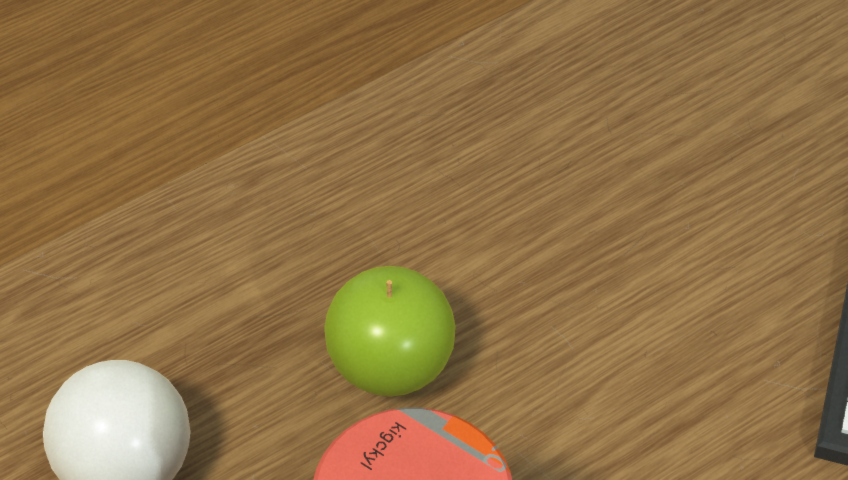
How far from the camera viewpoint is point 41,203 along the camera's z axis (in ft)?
6.269

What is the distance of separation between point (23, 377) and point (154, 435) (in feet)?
0.380

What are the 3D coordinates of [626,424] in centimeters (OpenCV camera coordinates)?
(9.8, 9.0, 86.9)

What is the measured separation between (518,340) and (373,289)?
3.64 inches

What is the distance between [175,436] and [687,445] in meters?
0.245

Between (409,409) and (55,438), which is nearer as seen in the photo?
(409,409)

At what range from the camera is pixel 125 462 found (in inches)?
31.28

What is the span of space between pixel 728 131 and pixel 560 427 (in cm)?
21.7

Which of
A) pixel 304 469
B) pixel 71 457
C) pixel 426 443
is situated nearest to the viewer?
pixel 426 443

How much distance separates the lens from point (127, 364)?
818 mm

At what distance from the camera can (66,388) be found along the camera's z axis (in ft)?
2.657

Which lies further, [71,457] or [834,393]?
[834,393]

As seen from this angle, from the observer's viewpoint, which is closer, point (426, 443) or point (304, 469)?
point (426, 443)

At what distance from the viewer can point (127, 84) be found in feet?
6.623

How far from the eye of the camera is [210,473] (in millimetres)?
851

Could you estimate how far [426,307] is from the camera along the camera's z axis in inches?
33.27

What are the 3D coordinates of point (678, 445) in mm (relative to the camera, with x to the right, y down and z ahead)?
(122, 99, 862)

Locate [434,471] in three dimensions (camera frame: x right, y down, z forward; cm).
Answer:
(0.4, 9.2, 70.9)

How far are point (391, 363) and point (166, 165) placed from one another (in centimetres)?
114.6

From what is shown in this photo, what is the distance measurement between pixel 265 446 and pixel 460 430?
16.8 cm

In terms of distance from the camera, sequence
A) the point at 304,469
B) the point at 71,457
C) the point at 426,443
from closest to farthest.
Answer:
the point at 426,443
the point at 71,457
the point at 304,469

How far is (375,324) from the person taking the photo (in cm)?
83.8

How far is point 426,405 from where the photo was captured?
34.46 inches
